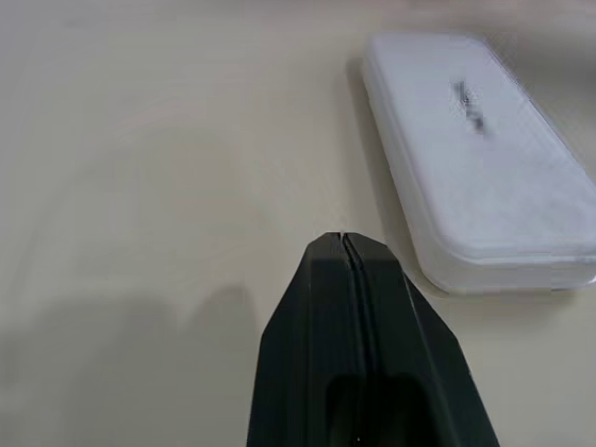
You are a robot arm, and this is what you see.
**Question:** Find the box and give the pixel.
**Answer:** x=492, y=161

